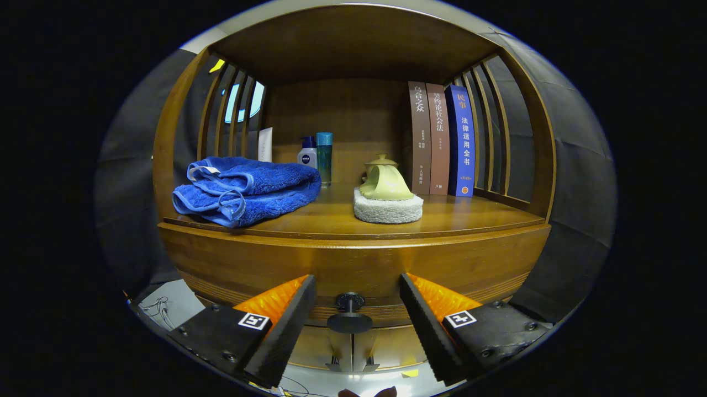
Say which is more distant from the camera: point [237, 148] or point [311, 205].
point [237, 148]

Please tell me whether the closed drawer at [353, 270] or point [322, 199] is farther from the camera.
point [322, 199]

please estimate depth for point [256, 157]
roughly 40.9 cm

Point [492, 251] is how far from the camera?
roughly 13.2 cm

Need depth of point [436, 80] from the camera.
roughly 36.1 cm

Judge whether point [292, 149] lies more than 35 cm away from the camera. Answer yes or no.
yes

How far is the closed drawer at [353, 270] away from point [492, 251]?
roughly 13.2 cm

